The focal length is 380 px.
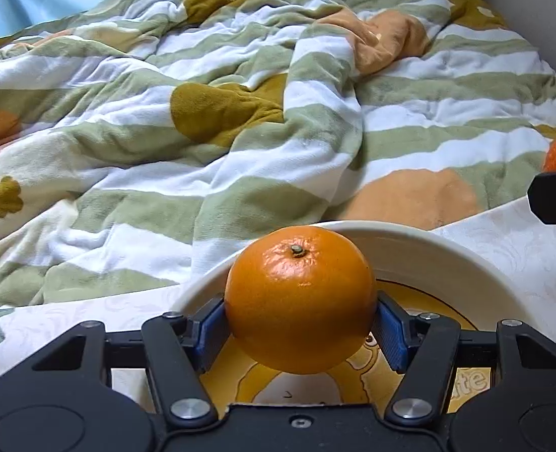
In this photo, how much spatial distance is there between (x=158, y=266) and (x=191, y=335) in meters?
0.305

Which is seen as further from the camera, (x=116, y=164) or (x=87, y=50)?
(x=87, y=50)

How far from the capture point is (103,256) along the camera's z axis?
0.416 m

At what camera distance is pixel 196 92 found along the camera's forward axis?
19.84 inches

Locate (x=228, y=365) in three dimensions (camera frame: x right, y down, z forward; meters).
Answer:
(-0.024, 0.066, 0.169)

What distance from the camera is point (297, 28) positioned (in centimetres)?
64.4

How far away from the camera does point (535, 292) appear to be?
0.597 ft

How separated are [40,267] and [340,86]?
1.637 ft

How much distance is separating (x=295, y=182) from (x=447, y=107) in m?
0.340

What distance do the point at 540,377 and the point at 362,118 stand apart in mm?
535

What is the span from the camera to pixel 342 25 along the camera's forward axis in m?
0.614

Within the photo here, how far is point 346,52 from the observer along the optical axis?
0.553 meters

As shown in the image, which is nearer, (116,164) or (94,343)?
(94,343)

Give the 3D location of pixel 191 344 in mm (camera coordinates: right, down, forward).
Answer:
(-25, 33, 100)

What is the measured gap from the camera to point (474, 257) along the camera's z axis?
0.526 ft

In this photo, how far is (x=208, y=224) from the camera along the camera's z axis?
15.39 inches
